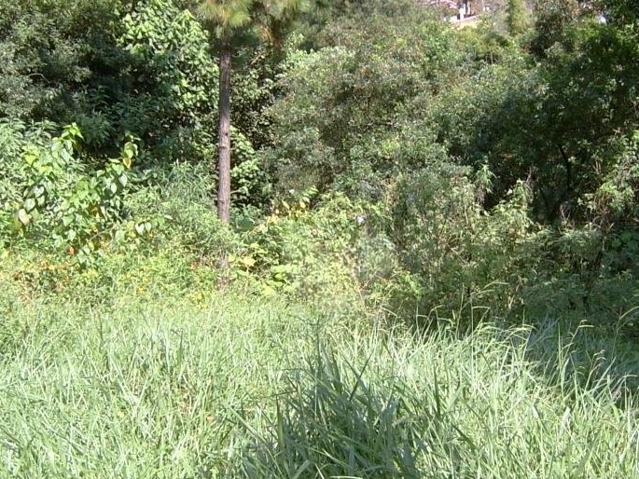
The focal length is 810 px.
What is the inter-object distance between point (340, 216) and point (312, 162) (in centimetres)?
366

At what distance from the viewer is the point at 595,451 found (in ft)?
8.40

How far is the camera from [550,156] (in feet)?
30.3

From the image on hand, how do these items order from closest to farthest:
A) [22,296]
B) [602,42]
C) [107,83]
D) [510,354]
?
[510,354]
[22,296]
[602,42]
[107,83]

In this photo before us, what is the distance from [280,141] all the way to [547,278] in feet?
23.1

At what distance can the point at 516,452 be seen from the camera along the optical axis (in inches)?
101

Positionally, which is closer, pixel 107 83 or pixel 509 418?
pixel 509 418

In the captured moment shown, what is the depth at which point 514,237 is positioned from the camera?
21.3 feet

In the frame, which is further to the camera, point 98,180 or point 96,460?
point 98,180

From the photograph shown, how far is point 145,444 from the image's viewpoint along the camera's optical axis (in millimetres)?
3080

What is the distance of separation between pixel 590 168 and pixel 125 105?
21.9ft

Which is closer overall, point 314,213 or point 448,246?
point 448,246

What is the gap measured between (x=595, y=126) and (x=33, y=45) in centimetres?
731

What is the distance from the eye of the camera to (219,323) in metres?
4.62

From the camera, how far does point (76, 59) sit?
1121 centimetres

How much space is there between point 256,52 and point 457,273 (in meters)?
8.70

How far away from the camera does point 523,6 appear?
21.5 meters

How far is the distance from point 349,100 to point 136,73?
3302 mm

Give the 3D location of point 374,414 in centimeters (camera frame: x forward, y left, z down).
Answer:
(268, -18, 59)

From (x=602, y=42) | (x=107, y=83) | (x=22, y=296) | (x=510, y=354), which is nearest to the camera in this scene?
(x=510, y=354)

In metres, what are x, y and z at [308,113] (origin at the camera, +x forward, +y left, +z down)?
(11.96, 0.16, -1.86)

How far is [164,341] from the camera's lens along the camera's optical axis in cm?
392

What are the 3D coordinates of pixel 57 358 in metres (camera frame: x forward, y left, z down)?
(4.02, 1.30, 0.59)
